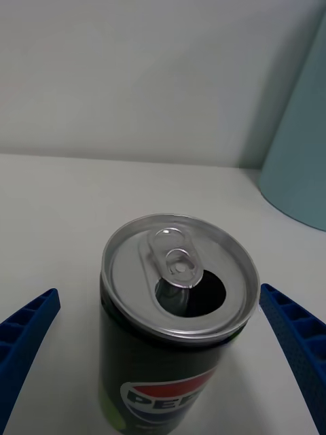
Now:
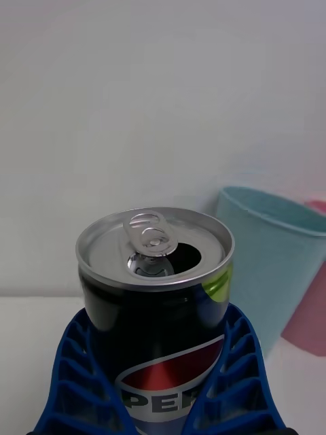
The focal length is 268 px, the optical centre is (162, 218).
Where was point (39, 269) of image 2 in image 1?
[83, 121]
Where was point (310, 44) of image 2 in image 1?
out of view
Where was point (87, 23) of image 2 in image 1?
out of view
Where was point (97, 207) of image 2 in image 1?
[151, 22]
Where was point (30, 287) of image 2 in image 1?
[75, 146]
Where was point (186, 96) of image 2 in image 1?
out of view
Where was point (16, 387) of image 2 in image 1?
[70, 230]
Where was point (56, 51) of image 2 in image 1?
out of view
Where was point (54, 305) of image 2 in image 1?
[104, 165]
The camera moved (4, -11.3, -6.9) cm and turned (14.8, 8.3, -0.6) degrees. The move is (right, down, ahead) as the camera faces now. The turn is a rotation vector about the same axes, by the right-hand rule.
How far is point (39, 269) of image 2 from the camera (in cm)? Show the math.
Match in image 1: (83, 121)
Lens distortion: small
Without the rotation = (83, 121) rotated by (-14.8, -8.3, 0.6) degrees = (45, 190)
Disparity in y = 190 − 269 = -79 px
Pixels from centre = 190 − 218 = -28 px
Depth = (focal length × move down − pixels from centre × move ahead) / disparity = (268 × (-11.3) − (-28) × (-6.9)) / (-79) = (-3028.4 − 193.2) / (-79) = -3221.6 / (-79) = 40.8 cm
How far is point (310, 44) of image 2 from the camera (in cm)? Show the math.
Match in image 1: out of view, so can't triangulate
Estimated depth ≈ 37.2 cm
